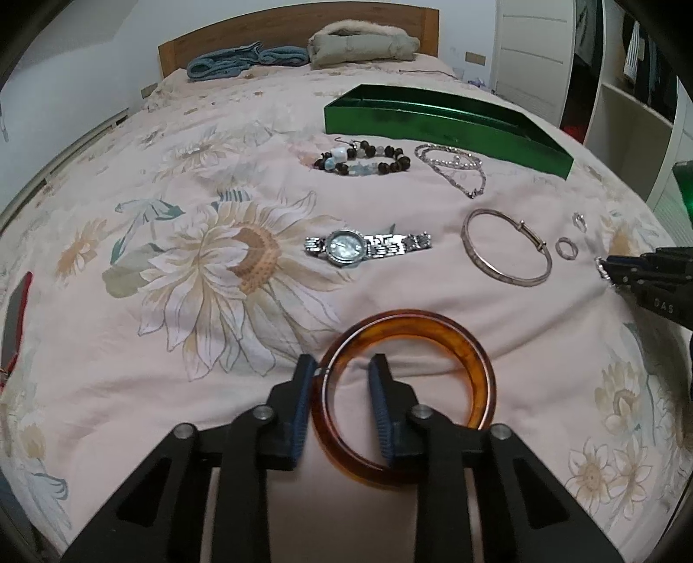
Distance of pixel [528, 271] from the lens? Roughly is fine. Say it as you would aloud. thirteen centimetres
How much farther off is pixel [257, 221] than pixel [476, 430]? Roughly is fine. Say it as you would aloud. nine centimetres
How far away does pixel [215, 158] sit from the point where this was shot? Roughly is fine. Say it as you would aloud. twenty-three centimetres
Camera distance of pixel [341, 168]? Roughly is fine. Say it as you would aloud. twenty centimetres
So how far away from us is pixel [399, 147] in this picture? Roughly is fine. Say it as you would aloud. twenty-three centimetres
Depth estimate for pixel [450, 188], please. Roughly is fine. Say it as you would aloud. eighteen centimetres
